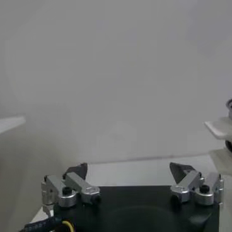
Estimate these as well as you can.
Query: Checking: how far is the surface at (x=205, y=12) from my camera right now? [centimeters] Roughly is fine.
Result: 59
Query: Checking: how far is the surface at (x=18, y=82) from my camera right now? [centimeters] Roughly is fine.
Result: 71
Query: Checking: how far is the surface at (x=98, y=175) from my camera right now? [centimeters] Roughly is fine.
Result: 64
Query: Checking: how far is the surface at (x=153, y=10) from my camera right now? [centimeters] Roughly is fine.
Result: 61
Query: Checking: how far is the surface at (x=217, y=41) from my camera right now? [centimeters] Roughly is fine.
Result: 60
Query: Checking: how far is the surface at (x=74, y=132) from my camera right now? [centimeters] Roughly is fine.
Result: 72
